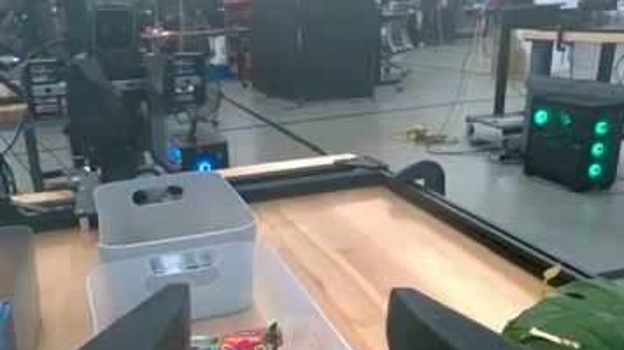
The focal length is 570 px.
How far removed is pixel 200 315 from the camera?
1.544 ft

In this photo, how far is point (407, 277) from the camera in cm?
56.2

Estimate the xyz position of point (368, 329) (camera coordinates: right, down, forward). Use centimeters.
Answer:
(4.6, 12.9, 47.0)

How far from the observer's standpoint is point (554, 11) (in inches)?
138.34

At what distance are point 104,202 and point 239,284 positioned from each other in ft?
0.70

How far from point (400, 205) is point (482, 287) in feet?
0.75

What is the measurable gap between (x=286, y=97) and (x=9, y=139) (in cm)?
310.9

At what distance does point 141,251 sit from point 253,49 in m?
4.49

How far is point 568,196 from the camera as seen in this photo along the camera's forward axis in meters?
3.34

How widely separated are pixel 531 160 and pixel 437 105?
121.7 centimetres

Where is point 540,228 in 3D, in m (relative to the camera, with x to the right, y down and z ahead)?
(1.107, 0.270, 2.920)

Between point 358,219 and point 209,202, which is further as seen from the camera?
point 358,219

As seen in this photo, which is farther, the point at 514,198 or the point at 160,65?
the point at 514,198

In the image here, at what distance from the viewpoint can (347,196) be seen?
795mm

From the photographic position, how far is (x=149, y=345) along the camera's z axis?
75 millimetres

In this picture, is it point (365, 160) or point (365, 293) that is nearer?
point (365, 293)

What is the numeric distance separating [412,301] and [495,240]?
558 mm

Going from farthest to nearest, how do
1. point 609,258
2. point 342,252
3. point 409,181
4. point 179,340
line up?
point 609,258, point 409,181, point 342,252, point 179,340

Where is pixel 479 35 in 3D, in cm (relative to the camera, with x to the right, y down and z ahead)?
(127.6, -106.8, 471.0)

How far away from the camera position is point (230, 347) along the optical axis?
0.39 m

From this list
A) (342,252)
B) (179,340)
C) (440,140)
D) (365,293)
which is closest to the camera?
(179,340)

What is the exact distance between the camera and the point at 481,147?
4104mm

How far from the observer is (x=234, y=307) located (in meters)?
0.48
